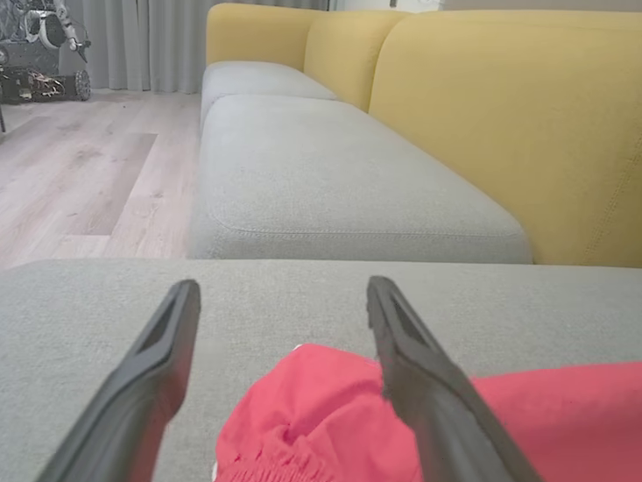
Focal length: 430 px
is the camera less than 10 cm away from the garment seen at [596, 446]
no

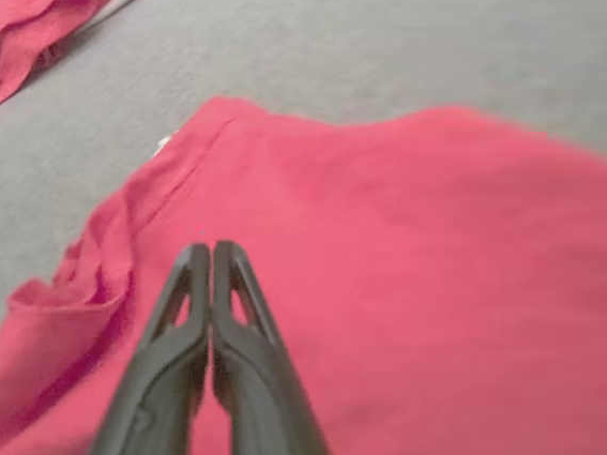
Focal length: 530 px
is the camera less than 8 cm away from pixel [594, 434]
no

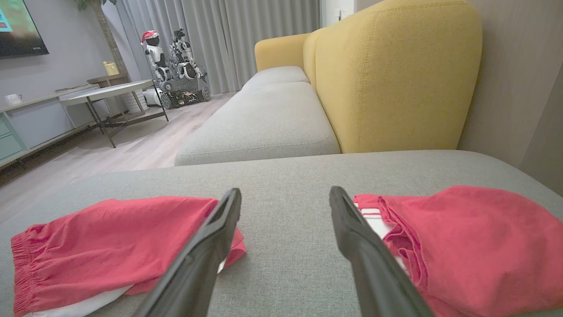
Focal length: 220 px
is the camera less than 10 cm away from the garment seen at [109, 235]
no

